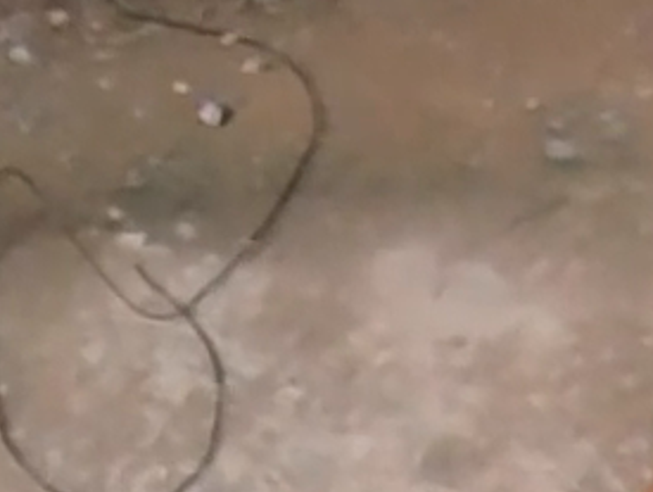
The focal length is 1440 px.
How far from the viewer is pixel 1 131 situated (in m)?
1.706

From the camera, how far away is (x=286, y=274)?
1.620 meters

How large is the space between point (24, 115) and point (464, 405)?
24.83 inches

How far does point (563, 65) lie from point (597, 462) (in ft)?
1.823

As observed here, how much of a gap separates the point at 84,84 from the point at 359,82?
34.6 cm

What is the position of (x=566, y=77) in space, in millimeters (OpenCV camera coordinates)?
(303, -213, 1830)

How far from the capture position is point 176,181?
169.4 cm

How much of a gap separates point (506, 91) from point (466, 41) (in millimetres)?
90

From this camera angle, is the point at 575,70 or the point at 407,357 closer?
the point at 407,357

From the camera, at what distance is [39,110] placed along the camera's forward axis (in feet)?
5.648

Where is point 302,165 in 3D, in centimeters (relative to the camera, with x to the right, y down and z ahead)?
(-2.9, -9.8, 173.4)

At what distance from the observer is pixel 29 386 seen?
5.002ft

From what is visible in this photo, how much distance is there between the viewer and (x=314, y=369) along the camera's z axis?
155.8cm

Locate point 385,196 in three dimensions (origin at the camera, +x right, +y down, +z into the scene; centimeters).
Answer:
(6.9, -5.8, 167.2)

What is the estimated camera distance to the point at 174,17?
1803 mm

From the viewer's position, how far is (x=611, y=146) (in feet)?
5.850

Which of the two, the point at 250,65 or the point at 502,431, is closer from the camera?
the point at 502,431

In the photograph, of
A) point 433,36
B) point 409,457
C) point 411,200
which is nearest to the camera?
point 409,457

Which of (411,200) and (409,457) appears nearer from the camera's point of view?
(409,457)

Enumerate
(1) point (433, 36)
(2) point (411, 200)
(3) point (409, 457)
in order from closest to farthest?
(3) point (409, 457) → (2) point (411, 200) → (1) point (433, 36)

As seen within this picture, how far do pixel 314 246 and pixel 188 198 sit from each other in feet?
0.543

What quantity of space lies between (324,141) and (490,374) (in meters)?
0.370

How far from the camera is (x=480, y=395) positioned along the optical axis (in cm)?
155.9
